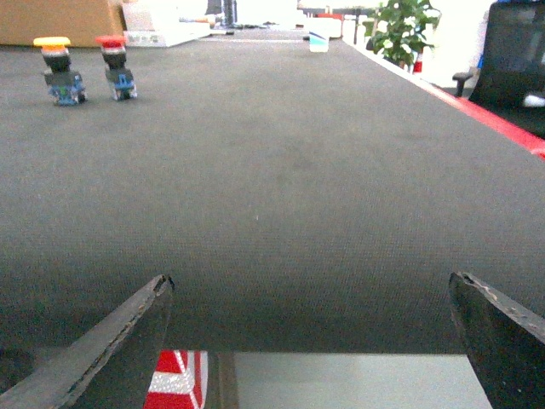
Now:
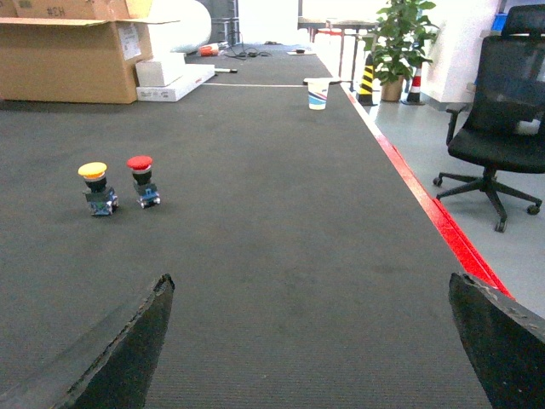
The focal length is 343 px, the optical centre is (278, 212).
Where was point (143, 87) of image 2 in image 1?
[131, 31]
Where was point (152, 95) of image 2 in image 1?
[141, 40]
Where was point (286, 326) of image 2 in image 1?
[287, 174]
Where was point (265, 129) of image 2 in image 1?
[262, 61]
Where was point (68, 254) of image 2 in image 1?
[17, 127]
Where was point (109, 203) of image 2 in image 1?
[74, 90]
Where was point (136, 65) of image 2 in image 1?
[123, 6]
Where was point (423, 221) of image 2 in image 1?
[448, 111]
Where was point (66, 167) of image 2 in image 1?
[35, 80]
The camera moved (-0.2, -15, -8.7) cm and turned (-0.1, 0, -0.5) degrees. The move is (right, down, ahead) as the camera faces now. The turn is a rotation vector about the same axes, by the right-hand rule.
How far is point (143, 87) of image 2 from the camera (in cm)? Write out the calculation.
Same point in image 1: (131, 31)
Lens distortion: small
With the camera's turn undone = (131, 31) rotated by (0.1, 0, 0.5) degrees = (132, 29)
Disparity in y = 29 − 87 = -58 px
Pixels from centre = 29 − 212 = -183 px
Depth = (focal length × move down − pixels from centre × move ahead) / disparity = (343 × (-15) − (-183) × (-8.7)) / (-58) = (-5145 − 1592.1) / (-58) = -6737.1 / (-58) = 116.2 cm
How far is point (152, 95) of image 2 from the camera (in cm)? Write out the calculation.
Same point in image 1: (141, 40)
Lens distortion: small
With the camera's turn undone = (141, 40) rotated by (0.1, 0, 0.5) degrees = (142, 38)
Disparity in y = 38 − 95 = -57 px
Pixels from centre = 38 − 212 = -174 px
Depth = (focal length × move down − pixels from centre × move ahead) / disparity = (343 × (-15) − (-174) × (-8.7)) / (-57) = (-5145 − 1513.8) / (-57) = -6658.8 / (-57) = 116.8 cm
